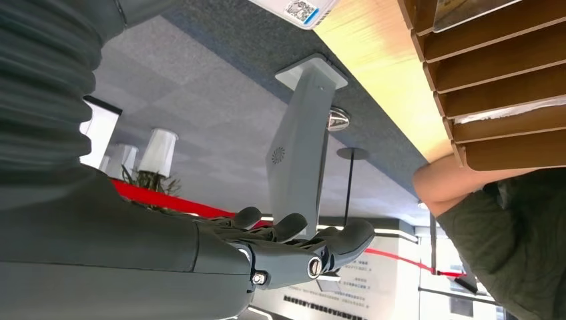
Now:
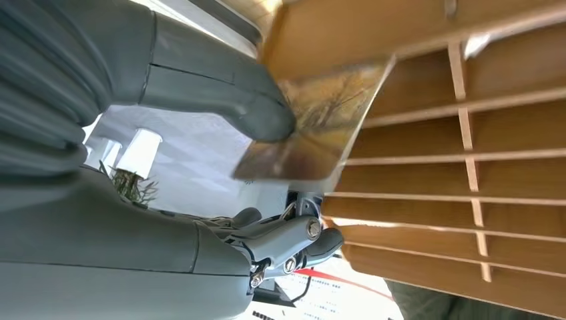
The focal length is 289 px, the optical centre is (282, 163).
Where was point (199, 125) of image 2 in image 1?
[213, 116]
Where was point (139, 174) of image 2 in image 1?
[161, 173]
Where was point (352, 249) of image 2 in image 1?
[466, 153]
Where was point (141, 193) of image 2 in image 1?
[166, 191]
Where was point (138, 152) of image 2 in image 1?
[156, 153]
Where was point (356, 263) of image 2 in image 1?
[473, 164]
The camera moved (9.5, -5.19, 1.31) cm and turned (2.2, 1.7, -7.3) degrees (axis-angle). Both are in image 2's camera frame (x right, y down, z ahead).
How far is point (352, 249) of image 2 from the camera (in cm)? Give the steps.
Match in image 1: (466, 153)
Lens distortion: small
With the camera's turn undone = (466, 153) rotated by (-2.2, -1.7, 7.3) degrees = (453, 187)
Shift in x = 453 − 352 = 101 px
Pixels from centre = 453 − 282 = 171 px
Depth = (focal length × move right − pixels from centre × move ahead) ÷ shift = (289 × 9.5 − 171 × 1.31) ÷ 101 = (2745.5 − 224.01) ÷ 101 = 2521.49 ÷ 101 = 25.0 cm
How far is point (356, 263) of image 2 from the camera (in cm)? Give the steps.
Match in image 1: (473, 164)
Lens distortion: small
With the camera's turn undone = (473, 164) rotated by (-2.2, -1.7, 7.3) degrees = (459, 198)
Shift in x = 459 − 356 = 103 px
Pixels from centre = 459 − 282 = 177 px
Depth = (focal length × move right − pixels from centre × move ahead) ÷ shift = (289 × 9.5 − 177 × 1.31) ÷ 103 = (2745.5 − 231.87) ÷ 103 = 2513.63 ÷ 103 = 24.4 cm
